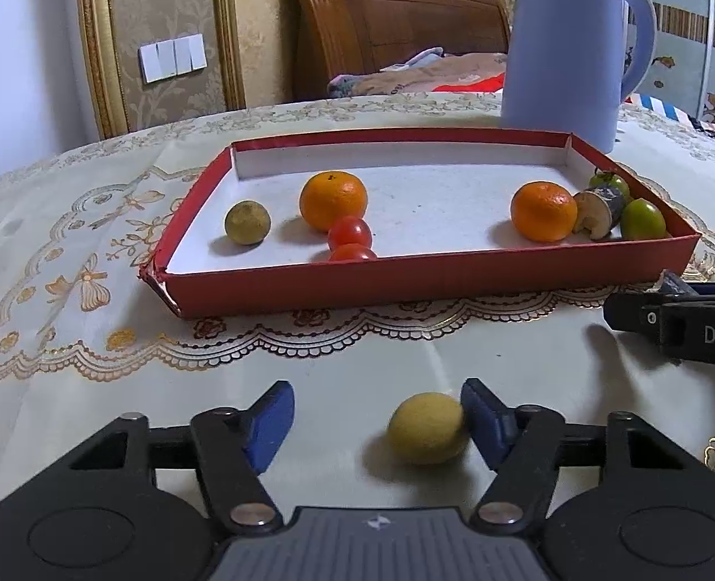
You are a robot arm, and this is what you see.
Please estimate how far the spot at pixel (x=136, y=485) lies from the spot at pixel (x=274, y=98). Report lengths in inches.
I'd say 49.1 in.

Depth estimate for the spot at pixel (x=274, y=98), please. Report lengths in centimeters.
Depth: 113.7 cm.

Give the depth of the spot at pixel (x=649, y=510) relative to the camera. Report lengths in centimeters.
5.0 cm or so.

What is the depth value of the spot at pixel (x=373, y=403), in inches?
6.5 in or so.

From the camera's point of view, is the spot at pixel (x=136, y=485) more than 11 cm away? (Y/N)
N

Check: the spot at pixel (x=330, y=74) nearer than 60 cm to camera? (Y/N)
N

